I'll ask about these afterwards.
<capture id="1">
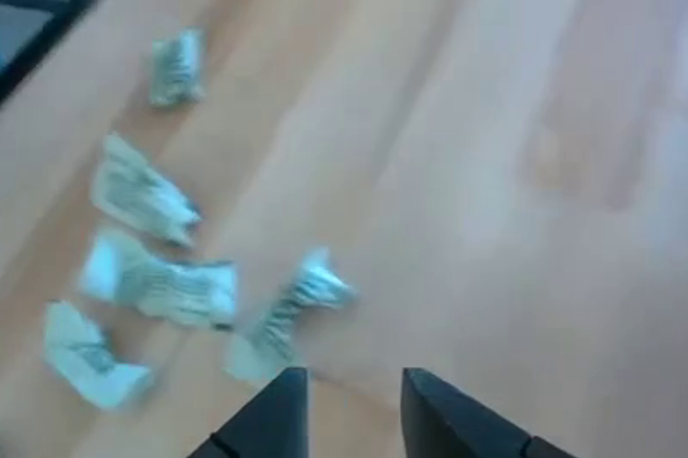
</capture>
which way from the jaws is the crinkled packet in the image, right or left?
left

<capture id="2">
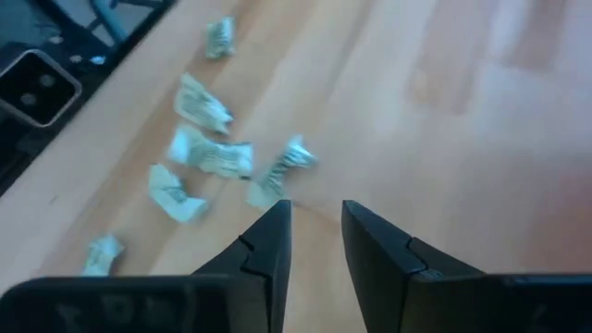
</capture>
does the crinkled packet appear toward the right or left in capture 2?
left

